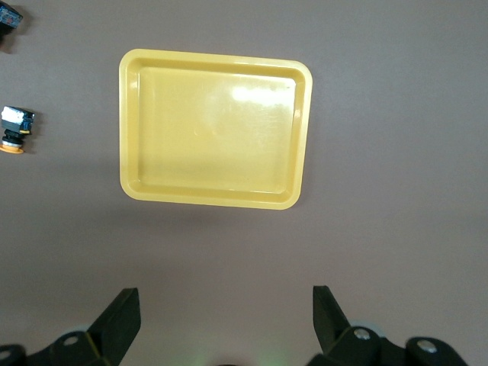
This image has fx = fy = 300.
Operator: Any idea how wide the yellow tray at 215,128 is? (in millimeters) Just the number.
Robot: 331
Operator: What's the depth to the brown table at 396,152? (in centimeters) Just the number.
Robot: 54.9
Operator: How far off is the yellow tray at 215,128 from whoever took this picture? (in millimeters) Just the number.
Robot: 543
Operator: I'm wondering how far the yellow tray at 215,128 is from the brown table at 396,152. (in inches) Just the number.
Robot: 13.4
